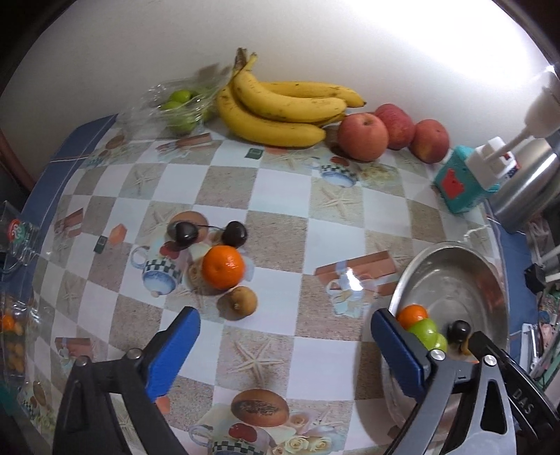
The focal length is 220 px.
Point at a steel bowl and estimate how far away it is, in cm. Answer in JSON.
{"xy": [448, 278], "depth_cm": 21.2}
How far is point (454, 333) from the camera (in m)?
0.17
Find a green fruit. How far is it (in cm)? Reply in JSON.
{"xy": [424, 329], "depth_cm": 14.0}
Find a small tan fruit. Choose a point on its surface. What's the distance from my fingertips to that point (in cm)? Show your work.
Where the fingertips would meet: at (283, 302), depth ~ 13.1 cm
Small tan fruit: at (244, 299), depth ~ 17.6 cm
Ahead = object depth - fingertip depth = 17.6 - 13.1 = 4.5 cm
Right of the fingertips ~ -3.3 cm
Down from the fingertips ~ 1.0 cm
Distance = sqrt(ahead**2 + right**2 + down**2) = sqrt(4.5**2 + (-3.3)**2 + 1.0**2) = 5.7 cm
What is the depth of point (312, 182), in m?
0.25
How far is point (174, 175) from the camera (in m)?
0.25
